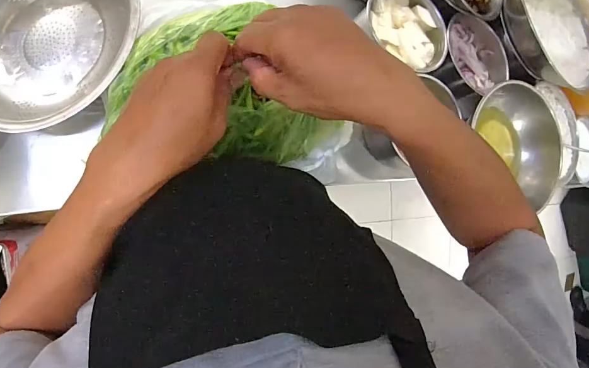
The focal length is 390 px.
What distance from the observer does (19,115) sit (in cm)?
37.6

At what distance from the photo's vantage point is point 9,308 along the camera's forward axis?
0.819 feet

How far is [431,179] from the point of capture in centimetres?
30.4

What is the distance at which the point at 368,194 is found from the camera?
5.063 ft

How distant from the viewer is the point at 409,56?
1.547ft

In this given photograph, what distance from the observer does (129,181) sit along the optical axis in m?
0.24
